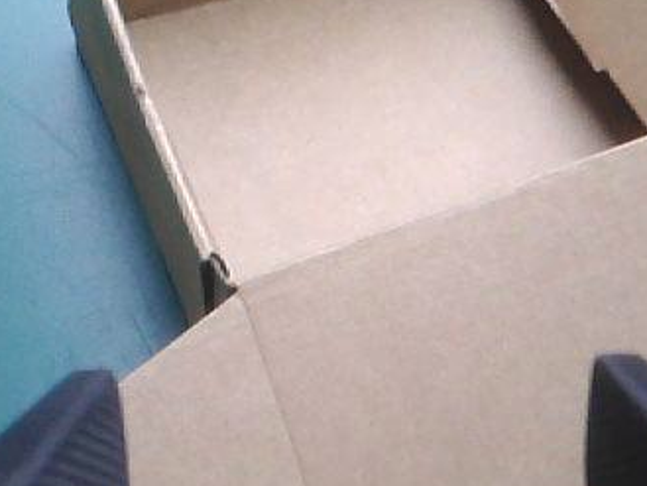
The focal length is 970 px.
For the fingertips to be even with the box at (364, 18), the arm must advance 37 centimeters.
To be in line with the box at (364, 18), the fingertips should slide 1 centimeter to the right.
